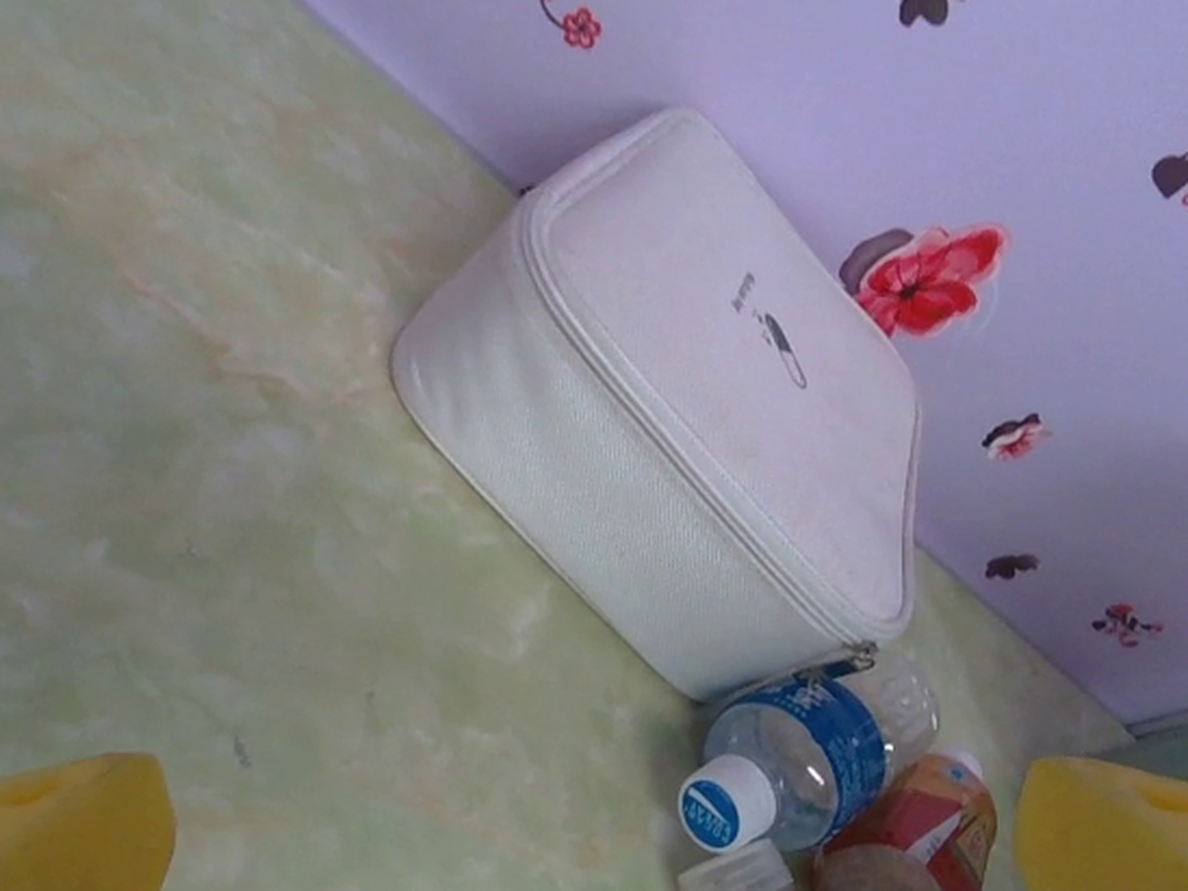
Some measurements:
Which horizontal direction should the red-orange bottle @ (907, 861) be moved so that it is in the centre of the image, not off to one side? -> Left.
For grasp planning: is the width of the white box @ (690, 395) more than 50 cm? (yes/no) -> No.
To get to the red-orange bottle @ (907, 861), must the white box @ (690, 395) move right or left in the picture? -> Right.
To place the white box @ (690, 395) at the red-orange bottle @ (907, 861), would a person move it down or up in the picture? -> Down.
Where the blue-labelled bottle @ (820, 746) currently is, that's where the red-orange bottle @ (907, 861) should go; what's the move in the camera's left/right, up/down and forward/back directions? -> 4.1 cm to the left, 5.3 cm up and 1.9 cm back.
